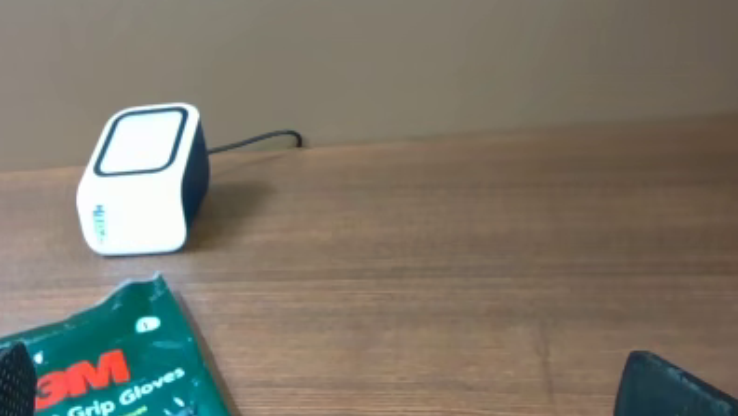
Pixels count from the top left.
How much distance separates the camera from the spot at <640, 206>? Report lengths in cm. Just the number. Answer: 48.0
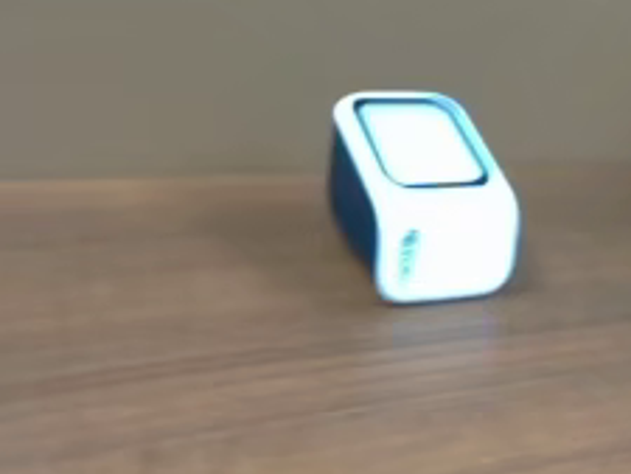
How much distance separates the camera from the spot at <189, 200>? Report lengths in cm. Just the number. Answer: 61.3
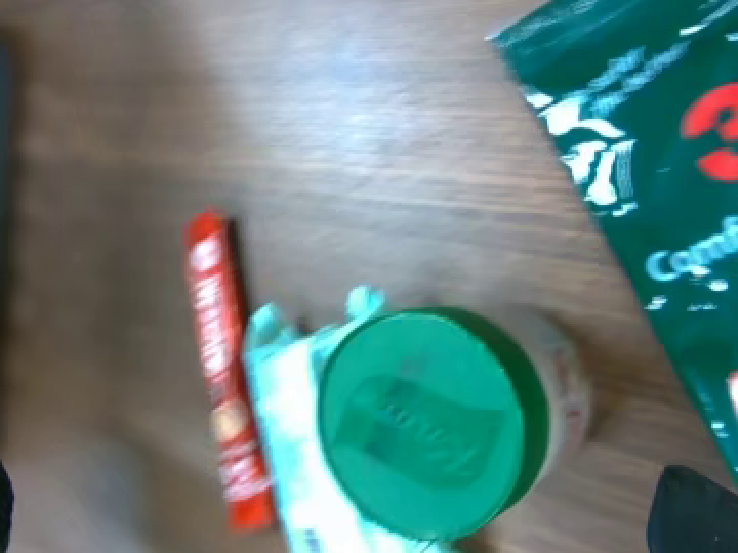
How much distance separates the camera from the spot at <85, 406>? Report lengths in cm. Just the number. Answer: 39.4
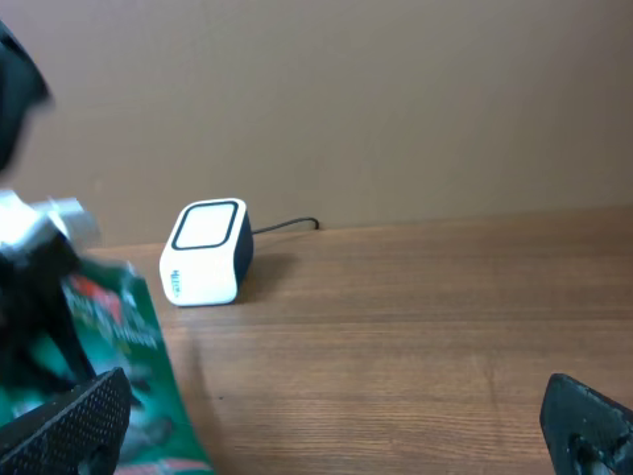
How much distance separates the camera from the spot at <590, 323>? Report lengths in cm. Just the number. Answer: 37.1
